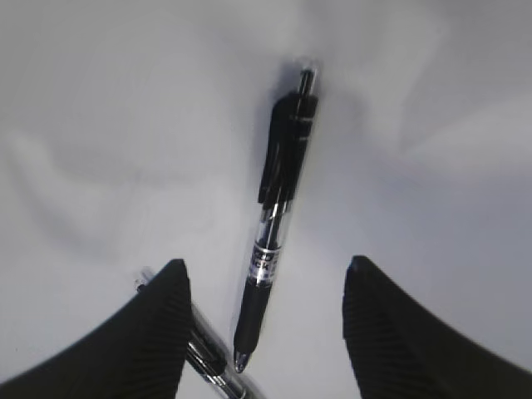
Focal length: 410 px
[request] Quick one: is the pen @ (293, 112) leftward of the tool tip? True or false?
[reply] False.
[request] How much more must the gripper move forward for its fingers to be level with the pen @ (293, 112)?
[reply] 0.048 m.
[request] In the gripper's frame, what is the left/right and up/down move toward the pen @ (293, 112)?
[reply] 0.012 m right, then 0.035 m up.
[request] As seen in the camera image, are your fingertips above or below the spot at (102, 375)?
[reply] Above.
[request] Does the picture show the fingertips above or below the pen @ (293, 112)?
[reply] Below.
